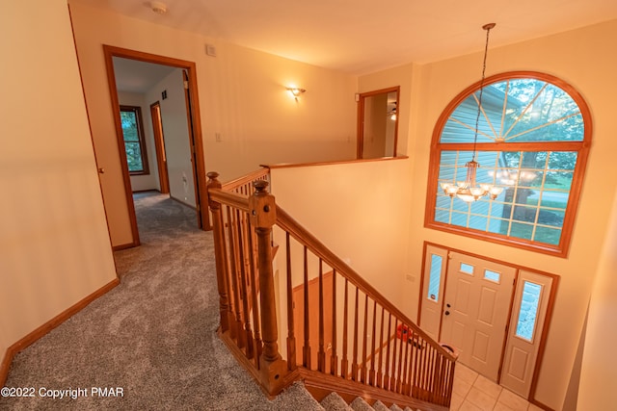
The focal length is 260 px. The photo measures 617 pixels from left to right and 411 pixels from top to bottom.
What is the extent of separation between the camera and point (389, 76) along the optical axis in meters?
4.88

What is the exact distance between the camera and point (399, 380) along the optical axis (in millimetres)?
2355

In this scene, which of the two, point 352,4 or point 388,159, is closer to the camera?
point 352,4

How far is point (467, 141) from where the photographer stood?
4477mm

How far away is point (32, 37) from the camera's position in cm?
167

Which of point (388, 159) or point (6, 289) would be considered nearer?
point (6, 289)

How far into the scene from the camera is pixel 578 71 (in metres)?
3.37

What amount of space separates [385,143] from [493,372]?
208 inches

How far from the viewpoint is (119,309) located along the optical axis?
189 cm

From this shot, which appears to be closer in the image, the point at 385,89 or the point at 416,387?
the point at 416,387

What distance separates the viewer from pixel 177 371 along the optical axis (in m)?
1.38

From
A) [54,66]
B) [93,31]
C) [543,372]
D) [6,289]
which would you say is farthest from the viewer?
[543,372]

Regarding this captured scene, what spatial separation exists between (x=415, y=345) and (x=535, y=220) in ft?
9.82

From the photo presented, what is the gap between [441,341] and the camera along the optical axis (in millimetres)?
5215

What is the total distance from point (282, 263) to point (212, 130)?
2000 mm

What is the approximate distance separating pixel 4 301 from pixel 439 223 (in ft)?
17.9

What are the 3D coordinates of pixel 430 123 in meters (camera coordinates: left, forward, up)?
(-2.21, 4.76, 1.49)

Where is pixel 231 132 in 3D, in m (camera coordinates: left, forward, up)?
(1.09, 3.71, 1.04)

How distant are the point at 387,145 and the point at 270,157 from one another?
4.02m

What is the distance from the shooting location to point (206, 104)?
11.2 ft

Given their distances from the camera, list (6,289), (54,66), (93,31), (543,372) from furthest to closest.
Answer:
(543,372), (93,31), (54,66), (6,289)

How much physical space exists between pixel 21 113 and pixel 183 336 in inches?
66.5

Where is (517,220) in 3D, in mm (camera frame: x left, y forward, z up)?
(-3308, 4152, -245)
